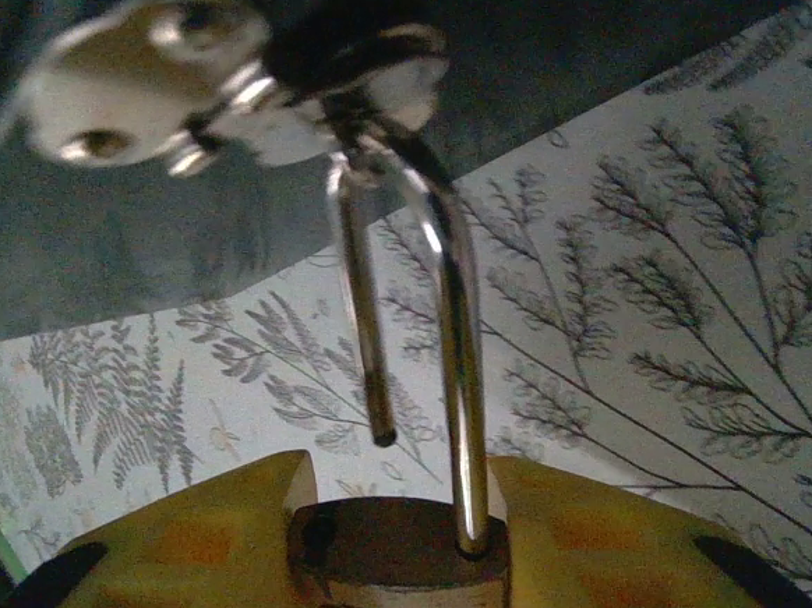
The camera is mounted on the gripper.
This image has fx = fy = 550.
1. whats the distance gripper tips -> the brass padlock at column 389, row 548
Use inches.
0.6
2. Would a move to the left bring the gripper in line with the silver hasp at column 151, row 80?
yes
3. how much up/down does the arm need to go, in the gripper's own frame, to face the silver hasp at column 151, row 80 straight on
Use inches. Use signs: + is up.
2.6
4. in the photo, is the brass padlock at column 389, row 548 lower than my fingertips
yes
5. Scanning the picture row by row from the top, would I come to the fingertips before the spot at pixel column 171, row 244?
no
